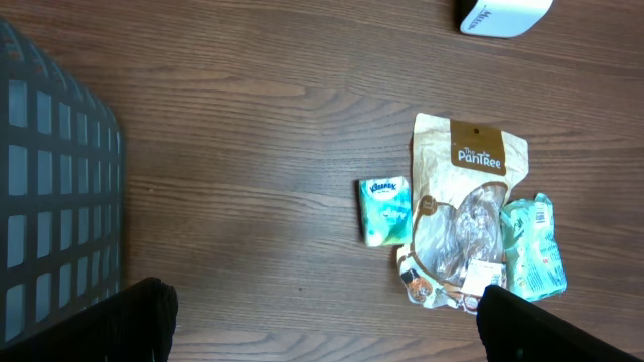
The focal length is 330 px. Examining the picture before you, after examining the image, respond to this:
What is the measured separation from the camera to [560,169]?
0.430 m

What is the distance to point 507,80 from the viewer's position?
42.2 cm

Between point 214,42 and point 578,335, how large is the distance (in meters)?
0.401

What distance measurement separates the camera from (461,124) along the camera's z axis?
0.406 meters

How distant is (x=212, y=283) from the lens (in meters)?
0.363

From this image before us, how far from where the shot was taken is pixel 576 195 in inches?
17.00

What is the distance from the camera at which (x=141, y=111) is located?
0.357 meters

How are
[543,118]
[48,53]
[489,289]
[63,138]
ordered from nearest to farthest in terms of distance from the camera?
[489,289] → [63,138] → [48,53] → [543,118]

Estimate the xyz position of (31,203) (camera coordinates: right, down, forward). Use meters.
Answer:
(-0.165, 0.012, 0.182)

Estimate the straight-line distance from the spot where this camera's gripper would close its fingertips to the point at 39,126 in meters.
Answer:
0.203

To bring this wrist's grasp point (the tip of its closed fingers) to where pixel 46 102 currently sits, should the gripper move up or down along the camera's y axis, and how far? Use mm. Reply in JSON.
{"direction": "up", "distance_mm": 83}

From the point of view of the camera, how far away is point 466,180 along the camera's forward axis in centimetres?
37.5

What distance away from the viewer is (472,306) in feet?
1.230

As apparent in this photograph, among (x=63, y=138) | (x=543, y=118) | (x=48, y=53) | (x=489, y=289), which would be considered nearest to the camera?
(x=489, y=289)

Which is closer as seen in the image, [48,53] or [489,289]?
[489,289]

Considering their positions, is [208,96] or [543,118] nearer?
[208,96]

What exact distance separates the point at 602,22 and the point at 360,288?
0.488 metres

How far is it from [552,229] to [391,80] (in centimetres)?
27.3

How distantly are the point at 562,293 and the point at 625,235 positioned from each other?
12.2cm

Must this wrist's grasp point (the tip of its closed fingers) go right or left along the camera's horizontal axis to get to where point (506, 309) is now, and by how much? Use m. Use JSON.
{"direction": "right", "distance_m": 0.047}

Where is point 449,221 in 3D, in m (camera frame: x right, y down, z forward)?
(0.144, 0.046, 0.376)

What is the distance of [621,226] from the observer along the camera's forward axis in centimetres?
44.0

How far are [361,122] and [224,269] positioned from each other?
0.233 metres

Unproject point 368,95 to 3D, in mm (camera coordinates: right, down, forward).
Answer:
(53, -105, 395)

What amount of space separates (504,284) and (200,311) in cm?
35.2

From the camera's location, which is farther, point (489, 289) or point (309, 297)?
point (309, 297)

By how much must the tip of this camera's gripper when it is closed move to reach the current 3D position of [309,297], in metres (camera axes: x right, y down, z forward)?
(-0.016, 0.100, 0.282)
